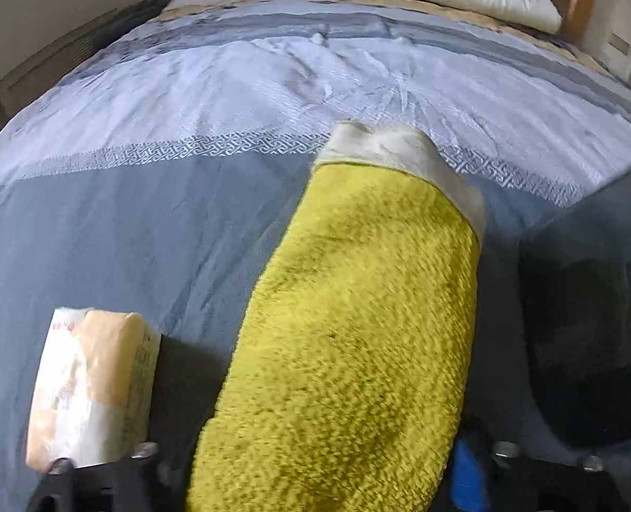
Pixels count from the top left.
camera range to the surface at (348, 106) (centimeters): 19.9
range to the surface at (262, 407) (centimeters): 6.2
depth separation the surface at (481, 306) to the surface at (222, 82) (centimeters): 12.8
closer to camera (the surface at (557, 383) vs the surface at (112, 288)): surface at (557, 383)
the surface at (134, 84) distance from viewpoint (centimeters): 27.8
